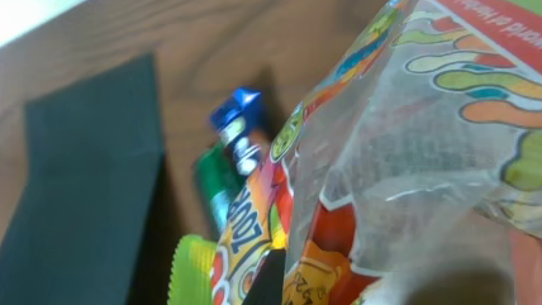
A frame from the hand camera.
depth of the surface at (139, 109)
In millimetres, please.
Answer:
About 333 millimetres
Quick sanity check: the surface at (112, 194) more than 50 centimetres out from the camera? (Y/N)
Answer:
N
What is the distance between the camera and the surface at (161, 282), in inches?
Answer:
About 12.9 inches
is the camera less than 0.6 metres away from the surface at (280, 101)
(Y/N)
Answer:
Y
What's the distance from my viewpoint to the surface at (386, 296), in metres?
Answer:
About 0.228 metres
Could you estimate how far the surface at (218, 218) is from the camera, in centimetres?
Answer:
About 26.4 centimetres
